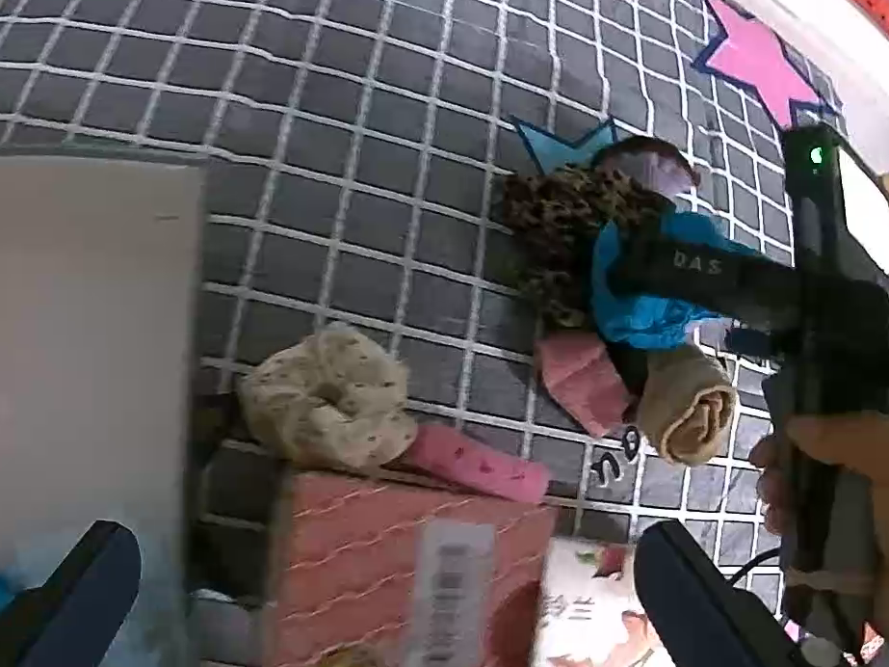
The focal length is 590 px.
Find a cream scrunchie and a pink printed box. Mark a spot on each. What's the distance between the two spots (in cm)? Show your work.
Cream scrunchie: pixel (323, 402), depth ≈ 25.7 cm
Pink printed box: pixel (403, 611), depth ≈ 15.2 cm
Offset across the image ≈ 6.0 cm
Depth offset = 25.7 − 15.2 = 10.5 cm
Straight-line distance = √(offset across the image² + depth offset²) = √(6.0² + 10.5²) = 12.1 cm
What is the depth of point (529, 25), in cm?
39.3
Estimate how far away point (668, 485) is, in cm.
35.2
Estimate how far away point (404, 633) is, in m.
0.151
